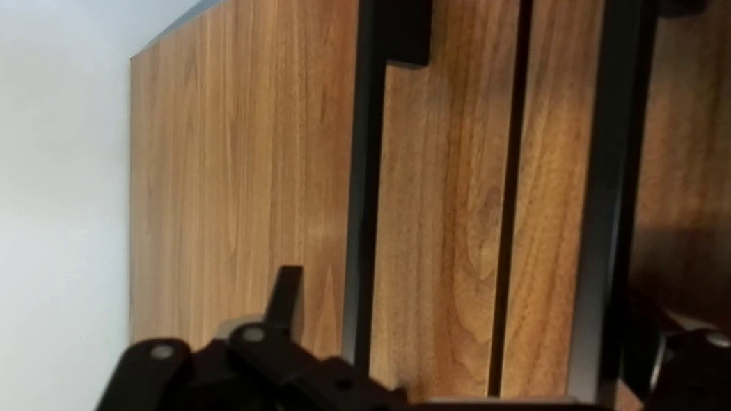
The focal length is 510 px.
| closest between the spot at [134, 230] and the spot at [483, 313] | The spot at [483, 313] |
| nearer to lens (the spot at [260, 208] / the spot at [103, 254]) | The spot at [260, 208] |
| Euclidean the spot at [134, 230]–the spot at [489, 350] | 57.4 centimeters |
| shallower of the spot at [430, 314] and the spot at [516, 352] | The spot at [516, 352] |
